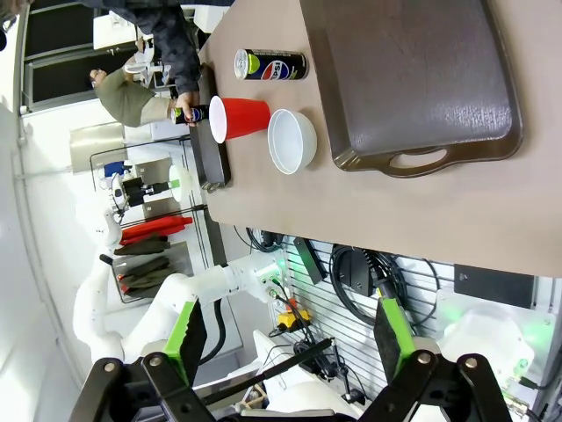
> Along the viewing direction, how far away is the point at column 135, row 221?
381.6 centimetres
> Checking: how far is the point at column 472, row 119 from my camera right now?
28.3 centimetres
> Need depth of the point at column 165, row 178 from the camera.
400.0 centimetres
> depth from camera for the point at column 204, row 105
90.1 centimetres
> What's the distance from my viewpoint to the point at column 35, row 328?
241.4 centimetres
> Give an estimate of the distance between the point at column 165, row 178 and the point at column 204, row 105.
338.1 centimetres
